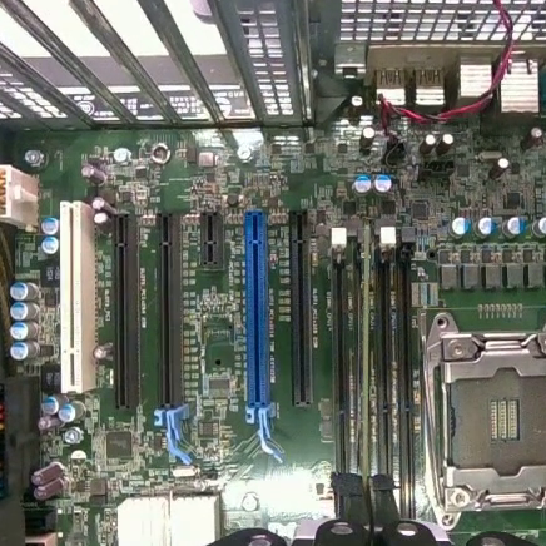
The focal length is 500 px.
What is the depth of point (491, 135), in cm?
23.9
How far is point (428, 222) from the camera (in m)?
0.238
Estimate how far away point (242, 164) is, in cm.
23.6
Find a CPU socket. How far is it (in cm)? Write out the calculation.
Position in the image: (506, 432)
Endpoints: (505, 332), (511, 509)
Size in the image = sqrt((511 - 505)**2 + (509 - 332)**2) = 177 px
Real size ~ 8.3 cm
Distance = focal length * real size / size in the image = 500 * 8.3 / 177 = 23.4 cm
